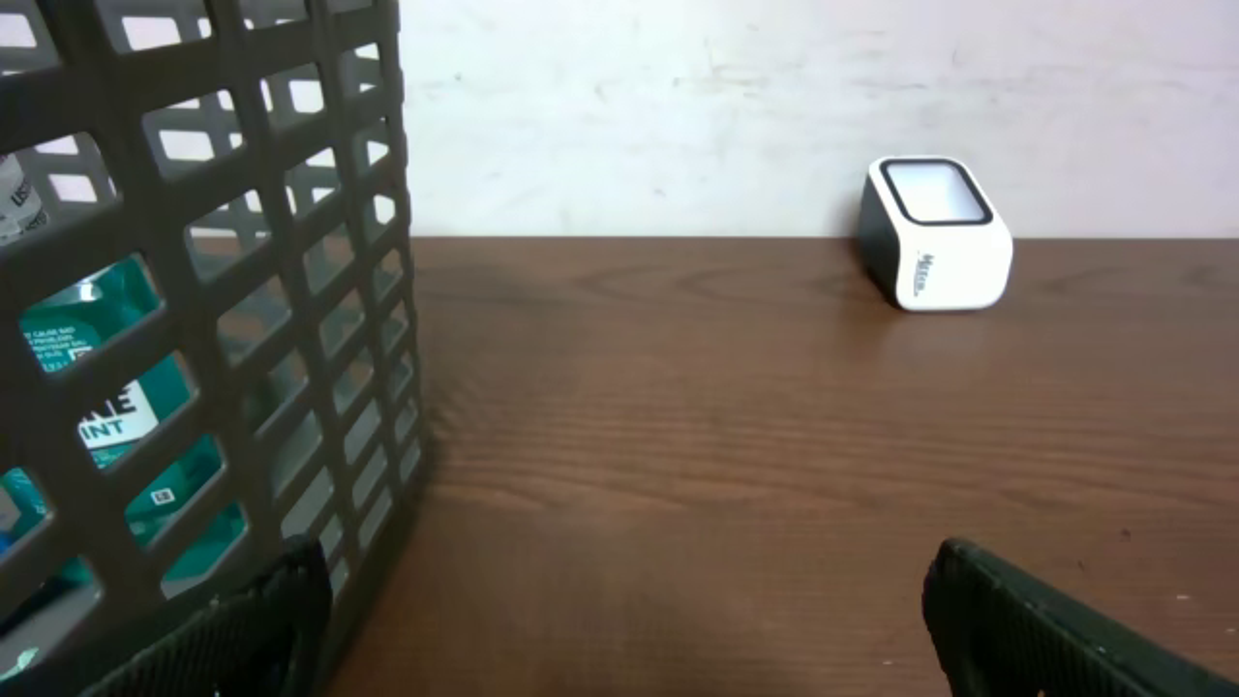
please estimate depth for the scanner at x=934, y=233 approximately 46.6 cm
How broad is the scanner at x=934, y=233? approximately 12.0 cm
